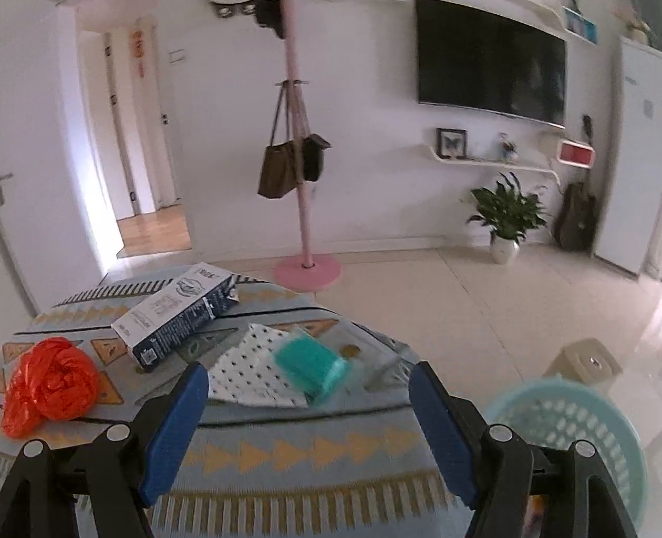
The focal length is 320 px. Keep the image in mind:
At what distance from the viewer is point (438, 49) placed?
4.350 feet

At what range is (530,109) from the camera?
1.491m

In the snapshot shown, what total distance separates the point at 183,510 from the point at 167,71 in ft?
6.020

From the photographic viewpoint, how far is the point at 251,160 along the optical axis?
1607mm

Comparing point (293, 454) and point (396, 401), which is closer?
point (293, 454)

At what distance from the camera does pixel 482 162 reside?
163.7cm

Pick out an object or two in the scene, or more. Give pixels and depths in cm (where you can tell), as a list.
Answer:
- patterned blue cloth (260,471): 18.5 cm
- crumpled orange plastic bag (47,384): 19.2 cm
- small stool (586,363)
- blue-and-white carton (178,316): 27.3 cm
- dotted white packet (255,369): 24.4 cm
- teal perforated basket (570,440): 31.5 cm

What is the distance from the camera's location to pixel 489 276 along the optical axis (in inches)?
66.27

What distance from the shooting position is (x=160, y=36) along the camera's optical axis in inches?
47.32

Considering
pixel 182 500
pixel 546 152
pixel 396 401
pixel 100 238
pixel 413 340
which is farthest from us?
pixel 100 238

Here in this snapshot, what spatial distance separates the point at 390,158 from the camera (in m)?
1.671

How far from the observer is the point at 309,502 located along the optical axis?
166mm

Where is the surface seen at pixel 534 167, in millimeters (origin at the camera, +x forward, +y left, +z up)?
(1684, -1286, 654)

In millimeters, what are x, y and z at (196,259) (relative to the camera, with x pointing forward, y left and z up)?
(1896, 835, 67)

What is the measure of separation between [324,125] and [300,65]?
0.345m

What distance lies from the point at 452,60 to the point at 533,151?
797 mm

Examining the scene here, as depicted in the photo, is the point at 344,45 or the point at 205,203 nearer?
the point at 344,45

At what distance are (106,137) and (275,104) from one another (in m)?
2.077
